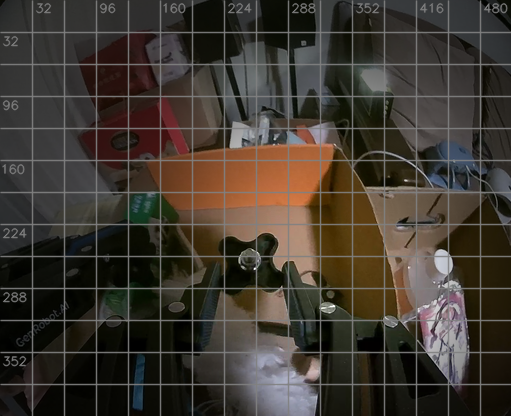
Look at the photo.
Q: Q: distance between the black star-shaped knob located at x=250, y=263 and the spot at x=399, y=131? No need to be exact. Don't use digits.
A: fifty centimetres
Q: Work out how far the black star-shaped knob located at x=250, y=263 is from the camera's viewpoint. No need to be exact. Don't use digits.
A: eleven centimetres
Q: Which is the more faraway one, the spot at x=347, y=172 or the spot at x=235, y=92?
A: the spot at x=235, y=92
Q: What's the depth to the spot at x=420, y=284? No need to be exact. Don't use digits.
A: seventeen centimetres
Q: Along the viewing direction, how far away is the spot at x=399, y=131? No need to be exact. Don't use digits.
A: forty-one centimetres
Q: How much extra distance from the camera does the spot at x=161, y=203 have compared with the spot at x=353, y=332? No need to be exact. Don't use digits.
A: sixteen centimetres
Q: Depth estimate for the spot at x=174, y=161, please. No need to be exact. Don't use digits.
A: twenty-four centimetres
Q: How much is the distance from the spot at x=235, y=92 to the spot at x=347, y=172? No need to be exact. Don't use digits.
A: sixty-nine centimetres
